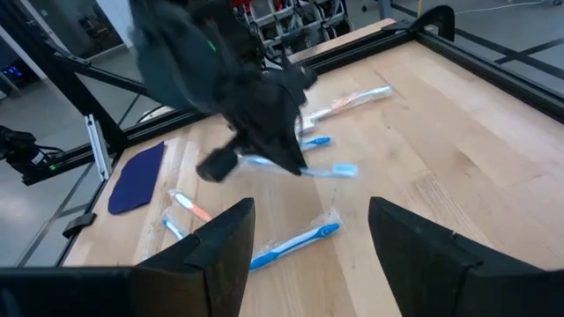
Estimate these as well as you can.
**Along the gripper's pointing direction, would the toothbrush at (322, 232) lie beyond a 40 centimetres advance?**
no

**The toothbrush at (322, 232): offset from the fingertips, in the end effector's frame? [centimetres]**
3.3 centimetres right, 13.5 centimetres down, 17.8 centimetres forward

